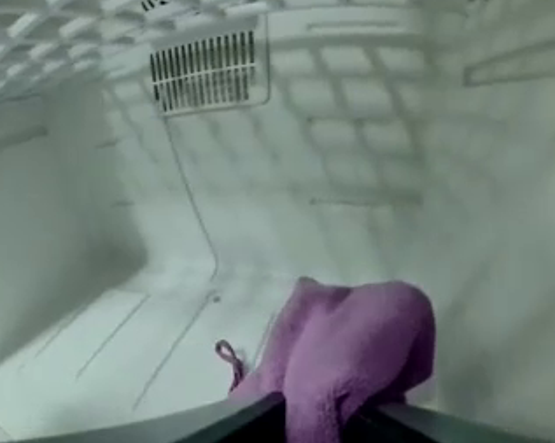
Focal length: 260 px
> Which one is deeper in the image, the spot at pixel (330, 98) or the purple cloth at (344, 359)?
The spot at pixel (330, 98).
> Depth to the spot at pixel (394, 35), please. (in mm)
142 mm.
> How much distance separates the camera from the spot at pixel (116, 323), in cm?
22.4 cm.
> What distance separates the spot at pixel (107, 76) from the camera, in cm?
21.4 cm.
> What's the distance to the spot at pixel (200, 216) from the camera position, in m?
0.250 m.
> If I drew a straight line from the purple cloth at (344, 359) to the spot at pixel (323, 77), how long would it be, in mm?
169 mm.
